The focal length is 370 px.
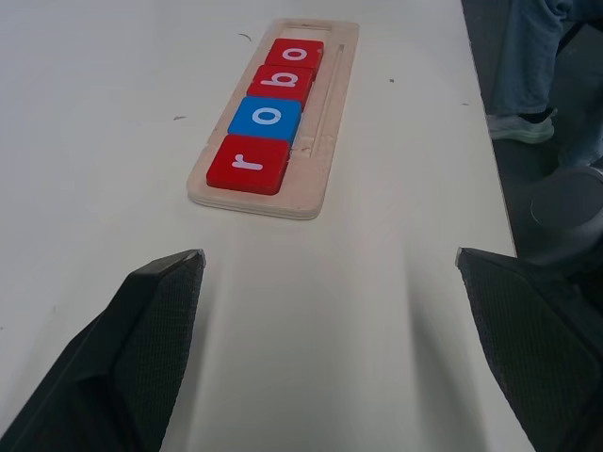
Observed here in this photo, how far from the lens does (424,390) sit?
0.126m

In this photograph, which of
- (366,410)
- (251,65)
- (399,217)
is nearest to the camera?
(366,410)

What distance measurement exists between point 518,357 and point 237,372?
0.292 feet

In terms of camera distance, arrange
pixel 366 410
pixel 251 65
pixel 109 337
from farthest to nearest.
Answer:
pixel 251 65 → pixel 366 410 → pixel 109 337

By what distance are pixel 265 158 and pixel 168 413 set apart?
0.124m

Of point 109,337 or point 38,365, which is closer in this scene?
point 109,337

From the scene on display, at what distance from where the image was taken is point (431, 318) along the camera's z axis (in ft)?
0.466

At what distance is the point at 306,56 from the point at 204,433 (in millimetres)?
212

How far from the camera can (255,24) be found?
0.938 feet

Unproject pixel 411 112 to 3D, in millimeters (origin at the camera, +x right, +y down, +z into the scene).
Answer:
(65, -69, 219)

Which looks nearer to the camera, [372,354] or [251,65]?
[372,354]

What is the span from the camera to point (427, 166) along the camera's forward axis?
7.57 inches

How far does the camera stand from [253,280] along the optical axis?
0.499 feet

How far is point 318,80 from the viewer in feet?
0.762

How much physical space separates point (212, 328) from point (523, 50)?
1.158m

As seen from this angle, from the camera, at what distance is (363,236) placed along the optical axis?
165 mm

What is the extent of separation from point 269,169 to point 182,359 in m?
0.106

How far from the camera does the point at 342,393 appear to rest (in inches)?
4.97

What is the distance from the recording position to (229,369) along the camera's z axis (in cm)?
13.1

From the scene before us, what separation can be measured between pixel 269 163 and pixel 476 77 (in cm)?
16.1

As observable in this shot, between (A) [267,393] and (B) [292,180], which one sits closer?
(A) [267,393]

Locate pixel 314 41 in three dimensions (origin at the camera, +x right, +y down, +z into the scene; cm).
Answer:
(0.8, -12.3, 24.4)

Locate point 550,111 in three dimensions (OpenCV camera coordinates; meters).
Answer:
(0.726, -0.342, 1.074)
